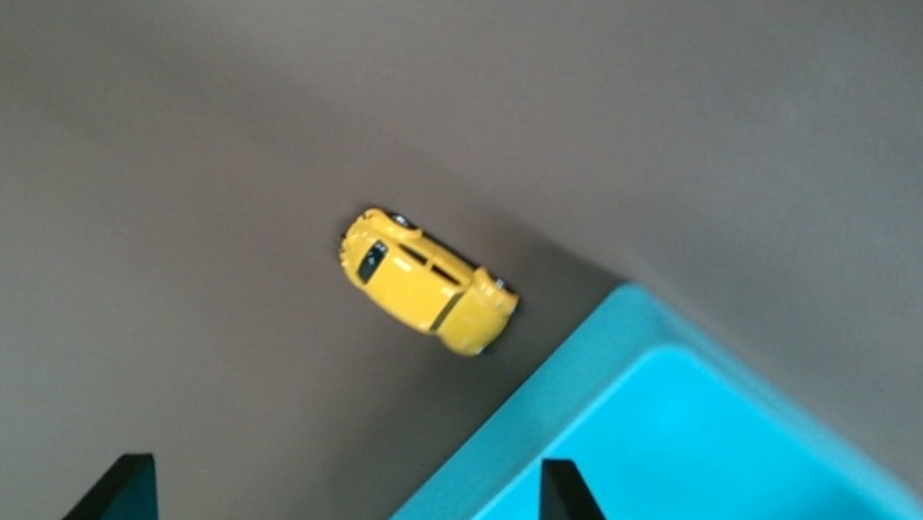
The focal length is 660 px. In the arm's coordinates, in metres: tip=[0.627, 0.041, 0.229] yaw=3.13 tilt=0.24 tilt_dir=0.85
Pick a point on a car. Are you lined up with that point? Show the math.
Car: pixel (431, 283)
Spot straight below the gripper: (435, 222)
Offset right in the picture ≈ -0.001 m
Offset up in the picture ≈ -0.028 m
Picture right, in the arm's axes = (cos(yaw), sin(yaw)) = (cos(3.13), sin(3.13)) = (-1.000, 0.012)
Picture up, in the arm's axes = (-sin(yaw), cos(yaw)) = (-0.012, -1.000)
Move = offset right · picture right + offset up · picture up = -0.001 · (-1.000, 0.012) + (-0.028) · (-0.012, -1.000) = (0.001, 0.028) m
Goal = tip + move = (0.627, 0.041) + (0.001, 0.028) = (0.628, 0.069) m
Length of the move = √(0.001² + 0.028²) = 0.028 m
Lined up (within 0.02 m)? 0.028 ≥ 0.02, so no
